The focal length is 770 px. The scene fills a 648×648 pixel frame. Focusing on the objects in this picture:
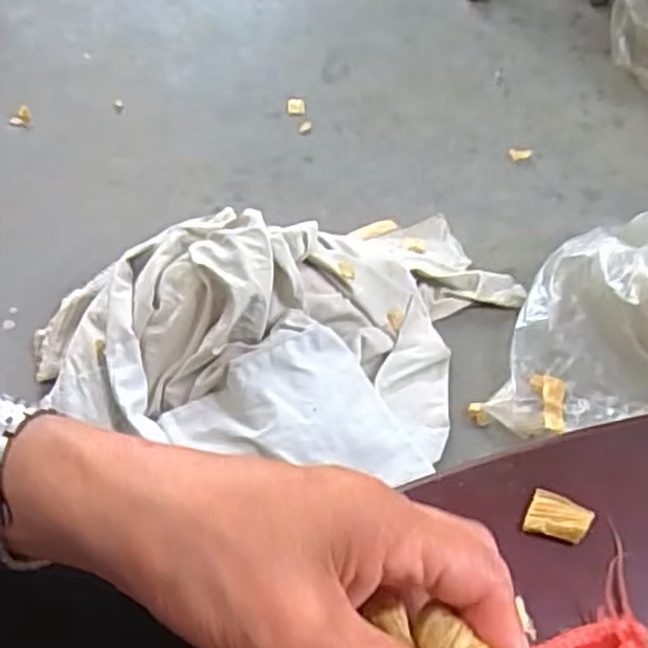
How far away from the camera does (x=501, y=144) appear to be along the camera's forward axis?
1.318m

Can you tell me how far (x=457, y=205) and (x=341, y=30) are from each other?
17.65 inches

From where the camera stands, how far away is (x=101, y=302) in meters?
0.904

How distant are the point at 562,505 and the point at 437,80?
1141 millimetres

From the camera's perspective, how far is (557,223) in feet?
3.889

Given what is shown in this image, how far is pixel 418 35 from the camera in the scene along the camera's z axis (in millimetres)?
1465

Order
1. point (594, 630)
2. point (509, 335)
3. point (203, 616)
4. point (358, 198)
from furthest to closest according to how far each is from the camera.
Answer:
1. point (358, 198)
2. point (509, 335)
3. point (594, 630)
4. point (203, 616)

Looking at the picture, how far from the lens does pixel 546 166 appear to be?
127.7 cm

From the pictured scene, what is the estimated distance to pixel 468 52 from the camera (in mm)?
1450

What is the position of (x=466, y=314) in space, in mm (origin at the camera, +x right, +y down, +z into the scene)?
(182, -6, 1039)

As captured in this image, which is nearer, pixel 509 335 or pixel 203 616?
pixel 203 616

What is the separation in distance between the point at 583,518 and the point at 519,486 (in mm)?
32

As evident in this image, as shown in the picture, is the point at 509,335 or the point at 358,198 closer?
the point at 509,335

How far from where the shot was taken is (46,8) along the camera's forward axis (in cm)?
133.6

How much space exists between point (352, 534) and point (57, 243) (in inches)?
36.35

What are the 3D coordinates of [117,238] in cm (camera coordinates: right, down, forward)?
(-29.2, -11.6, 107.7)

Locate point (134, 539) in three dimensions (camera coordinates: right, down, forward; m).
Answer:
(-0.055, 0.062, 0.209)

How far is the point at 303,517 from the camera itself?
21.5 centimetres

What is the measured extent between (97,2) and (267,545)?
1.329 meters

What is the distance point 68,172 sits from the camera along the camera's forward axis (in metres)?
1.128

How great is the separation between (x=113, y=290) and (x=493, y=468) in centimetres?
62.3

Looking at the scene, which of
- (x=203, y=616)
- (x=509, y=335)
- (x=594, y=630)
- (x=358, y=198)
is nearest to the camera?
(x=203, y=616)
